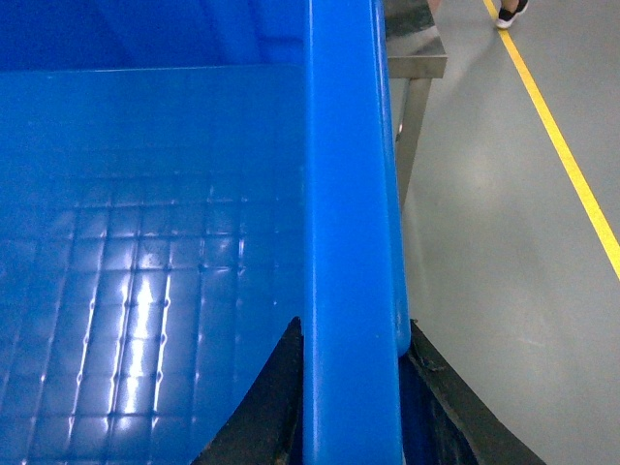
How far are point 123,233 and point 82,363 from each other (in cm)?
8.0

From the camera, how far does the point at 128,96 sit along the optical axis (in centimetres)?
27.6

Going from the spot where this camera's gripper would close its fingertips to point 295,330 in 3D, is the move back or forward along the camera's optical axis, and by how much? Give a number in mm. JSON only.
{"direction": "back", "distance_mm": 24}

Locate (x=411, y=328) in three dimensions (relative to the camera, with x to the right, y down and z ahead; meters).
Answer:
(0.020, 0.019, 0.080)

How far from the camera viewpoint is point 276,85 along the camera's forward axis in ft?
0.894

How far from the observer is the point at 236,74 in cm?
27.7

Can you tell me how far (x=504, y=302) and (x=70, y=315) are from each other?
1239mm

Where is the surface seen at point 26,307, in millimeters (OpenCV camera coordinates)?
(-176, 41, 233)

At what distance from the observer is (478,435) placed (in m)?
0.062

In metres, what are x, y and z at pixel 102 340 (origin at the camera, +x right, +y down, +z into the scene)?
(-0.125, 0.059, 0.224)

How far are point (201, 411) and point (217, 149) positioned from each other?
0.532ft

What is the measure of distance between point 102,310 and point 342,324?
21.1 cm

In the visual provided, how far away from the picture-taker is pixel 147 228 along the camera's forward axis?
0.809 feet

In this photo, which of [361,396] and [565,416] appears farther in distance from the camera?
[565,416]

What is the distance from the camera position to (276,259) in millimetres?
233

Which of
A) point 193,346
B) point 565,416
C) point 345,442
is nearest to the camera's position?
point 345,442

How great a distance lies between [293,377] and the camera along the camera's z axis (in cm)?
6.9

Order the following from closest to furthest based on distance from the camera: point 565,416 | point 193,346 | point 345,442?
point 345,442
point 193,346
point 565,416

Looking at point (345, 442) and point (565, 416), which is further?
point (565, 416)

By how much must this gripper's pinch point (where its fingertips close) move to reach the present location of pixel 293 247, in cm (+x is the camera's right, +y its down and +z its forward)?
(-2.3, -1.8, 13.3)

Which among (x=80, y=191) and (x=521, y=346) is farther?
(x=521, y=346)

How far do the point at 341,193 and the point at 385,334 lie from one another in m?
0.028

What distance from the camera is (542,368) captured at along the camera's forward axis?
112.8cm

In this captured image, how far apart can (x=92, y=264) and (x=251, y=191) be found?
10.9cm

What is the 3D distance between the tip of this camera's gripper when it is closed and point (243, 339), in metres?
0.130

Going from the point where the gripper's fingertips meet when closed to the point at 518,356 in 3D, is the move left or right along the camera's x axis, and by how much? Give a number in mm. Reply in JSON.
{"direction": "right", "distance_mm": 591}

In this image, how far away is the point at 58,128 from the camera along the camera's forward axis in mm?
269
